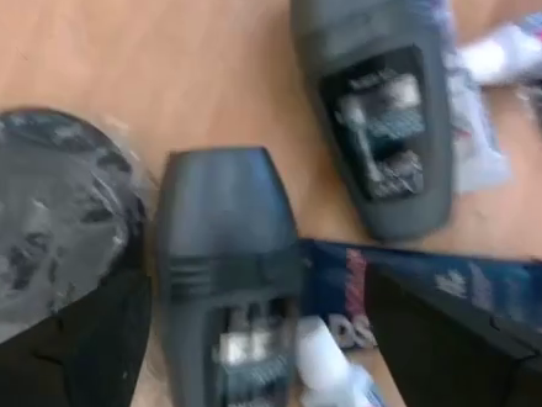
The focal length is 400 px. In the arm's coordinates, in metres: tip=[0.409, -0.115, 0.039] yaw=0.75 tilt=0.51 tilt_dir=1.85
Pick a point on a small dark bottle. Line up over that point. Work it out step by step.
Small dark bottle: at (222, 276)
Spot straight below the gripper: (255, 276)
Offset right in the image ≈ -0.011 m
Offset up in the image ≈ 0.000 m
Image right, in the arm's axes = (cos(yaw), sin(yaw)) = (cos(0.75), sin(0.75)) = (0.732, 0.682)
Image up, in the arm's axes = (-sin(yaw), cos(yaw)) = (-0.682, 0.732)
Move = offset right × image right + offset up × image up = -0.011 × (0.732, 0.682) + 0.000 × (-0.682, 0.732) = (-0.008, -0.008) m
New position = tip + move = (0.409, -0.115) + (-0.008, -0.008) = (0.401, -0.123) m
Length of the move = √((-0.008)² + (-0.008)²) = 0.011 m
Lined up to begin with (within 0.02 m)? 0.011 < 0.02, so yes
